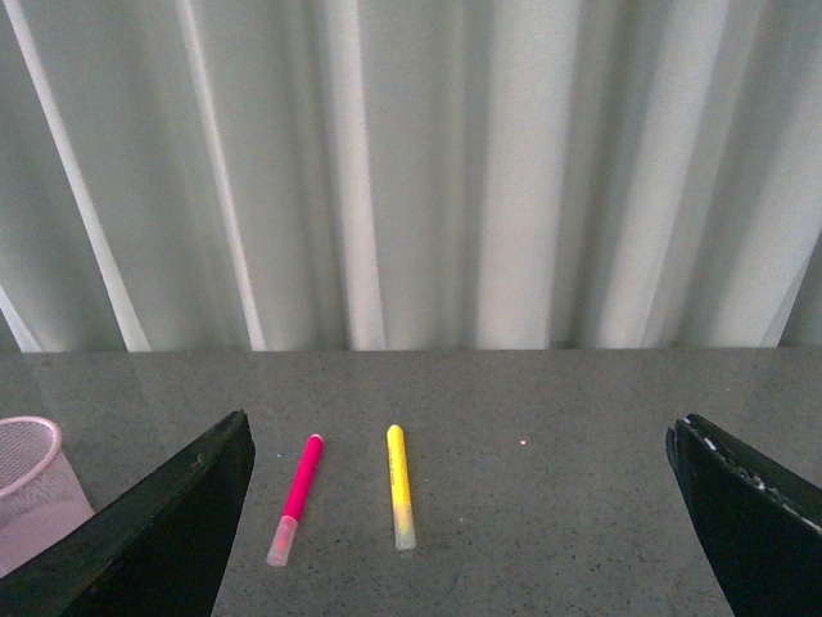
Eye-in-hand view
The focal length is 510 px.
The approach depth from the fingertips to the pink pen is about 20.7 centimetres.
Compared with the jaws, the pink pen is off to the left.
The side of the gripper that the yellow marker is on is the left.
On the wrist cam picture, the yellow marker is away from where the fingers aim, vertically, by 28.4 centimetres down.
